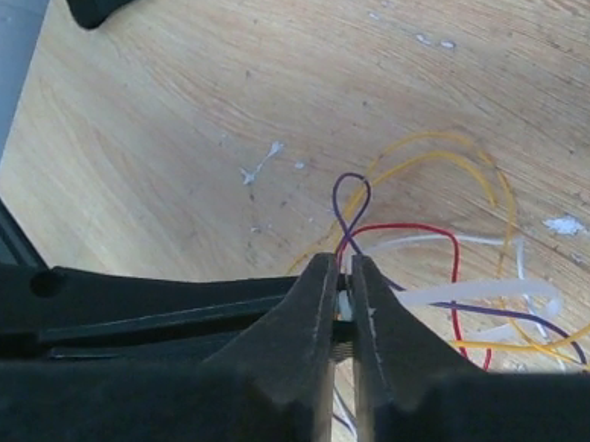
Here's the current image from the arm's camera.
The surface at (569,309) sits 0.232 m from the camera.
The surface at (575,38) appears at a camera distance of 0.237 m.
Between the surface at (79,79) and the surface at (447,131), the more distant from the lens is the surface at (79,79).
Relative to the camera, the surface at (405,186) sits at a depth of 0.295 m.
